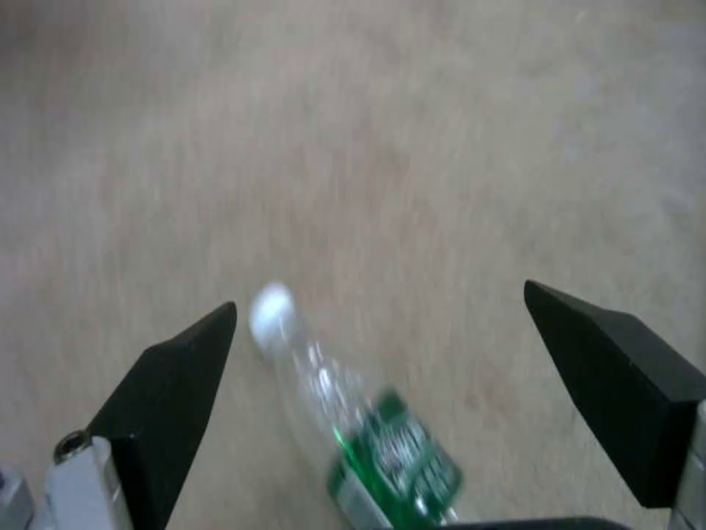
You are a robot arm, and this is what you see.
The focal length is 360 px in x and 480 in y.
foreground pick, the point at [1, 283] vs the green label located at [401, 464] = The green label located at [401, 464].
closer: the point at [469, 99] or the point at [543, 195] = The point at [543, 195].
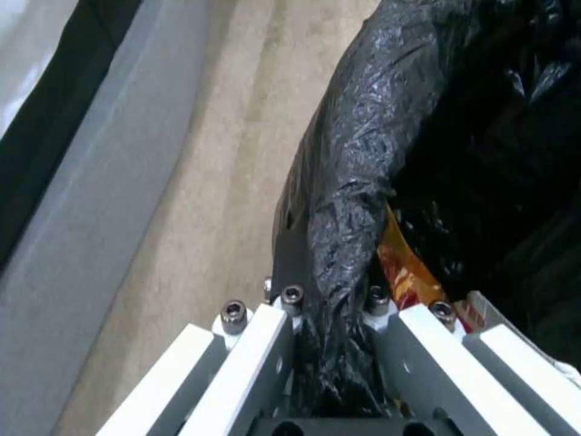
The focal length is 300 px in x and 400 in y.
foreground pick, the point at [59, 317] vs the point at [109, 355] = The point at [59, 317].
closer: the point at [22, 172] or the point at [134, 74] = The point at [22, 172].
